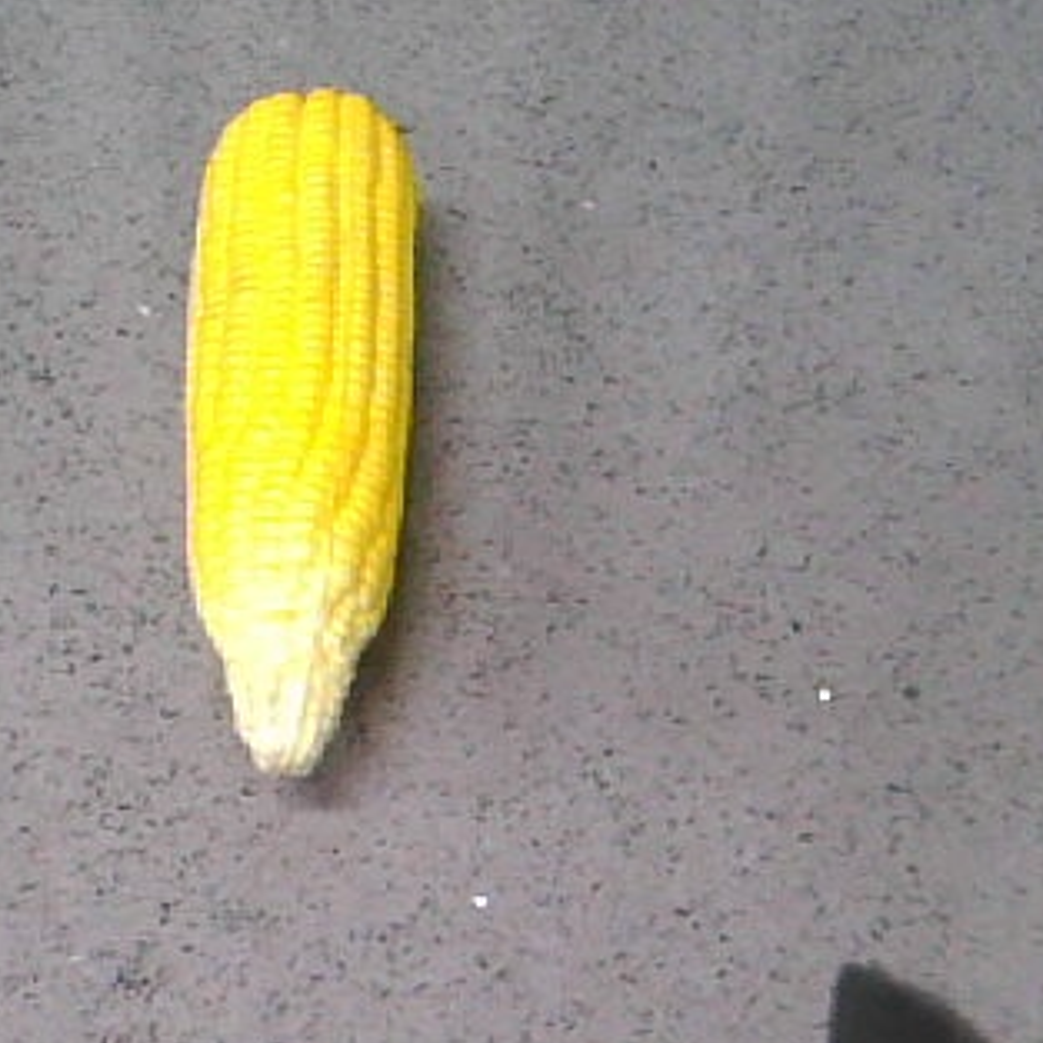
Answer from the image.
Ignore everything else; how wide is the corn @ <301, 344>?
A. 0.045m
B. 0.029m
Answer: A
Estimate the distance between the camera and the corn @ <301, 344>.
A. 0.720m
B. 0.339m
Answer: B
